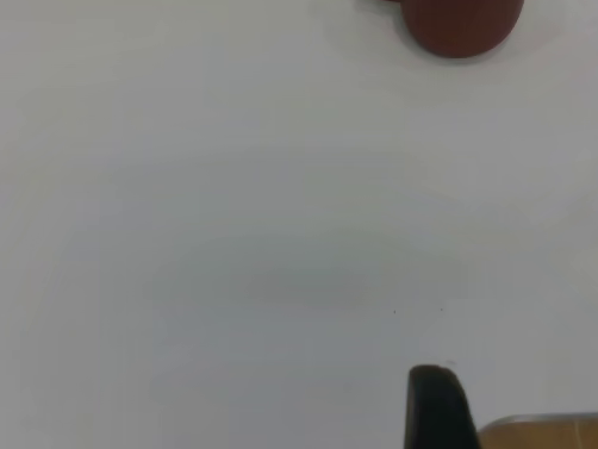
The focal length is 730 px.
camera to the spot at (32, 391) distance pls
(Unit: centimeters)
47.3
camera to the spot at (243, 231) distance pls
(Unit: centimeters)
52.0
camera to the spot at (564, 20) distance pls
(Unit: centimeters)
59.7
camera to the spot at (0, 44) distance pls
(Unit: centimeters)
60.0
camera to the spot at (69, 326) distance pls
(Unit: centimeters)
49.1
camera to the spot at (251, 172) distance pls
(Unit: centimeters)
54.2
